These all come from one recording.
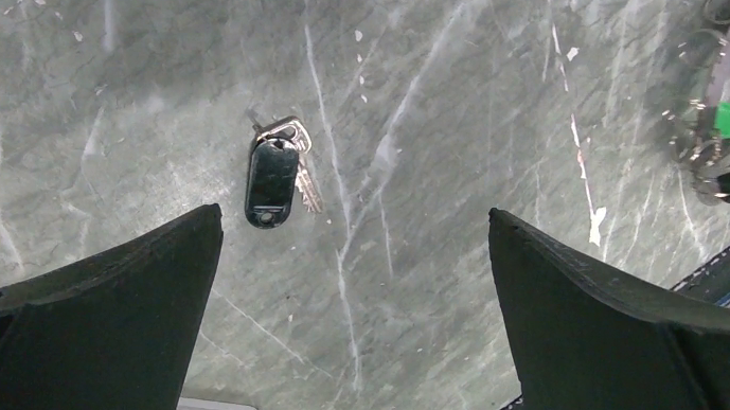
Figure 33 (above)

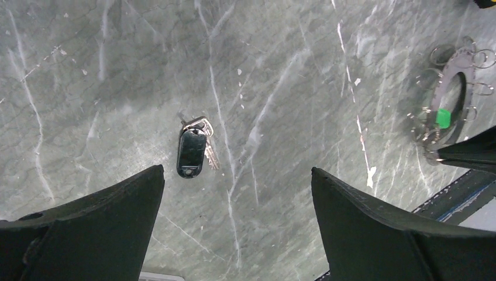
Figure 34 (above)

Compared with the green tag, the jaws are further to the left in the image.
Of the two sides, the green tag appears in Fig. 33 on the right.
